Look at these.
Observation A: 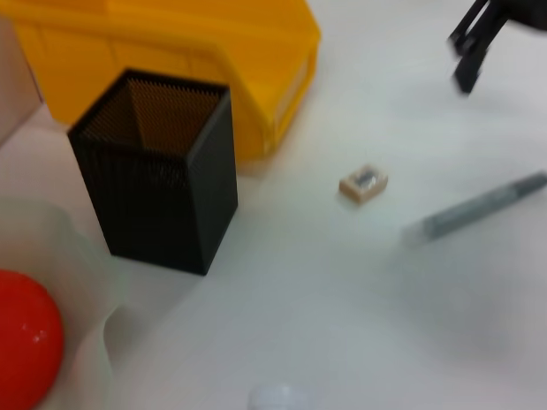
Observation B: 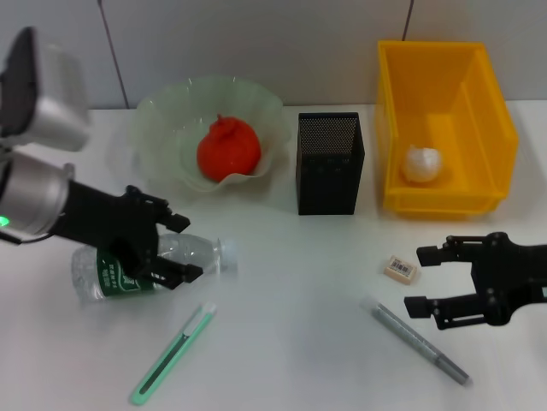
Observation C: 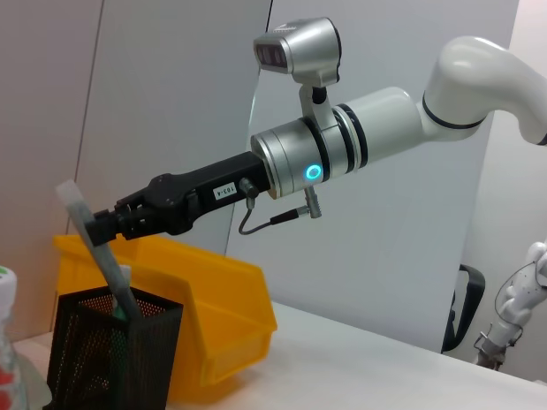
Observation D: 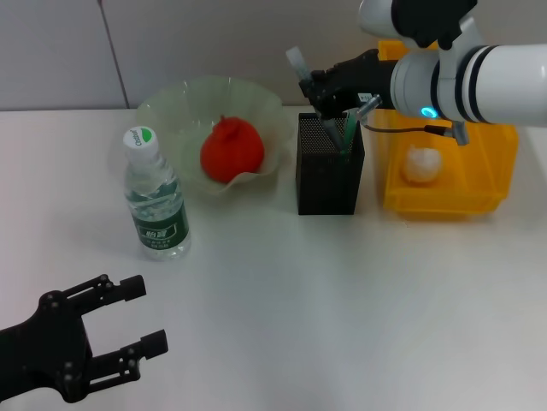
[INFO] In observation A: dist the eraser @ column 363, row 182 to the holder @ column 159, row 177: 199 millimetres
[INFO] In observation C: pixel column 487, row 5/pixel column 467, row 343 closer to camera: pixel column 487, row 5
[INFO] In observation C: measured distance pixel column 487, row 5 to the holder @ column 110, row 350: 758 millimetres
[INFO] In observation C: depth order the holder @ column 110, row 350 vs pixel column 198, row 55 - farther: pixel column 198, row 55
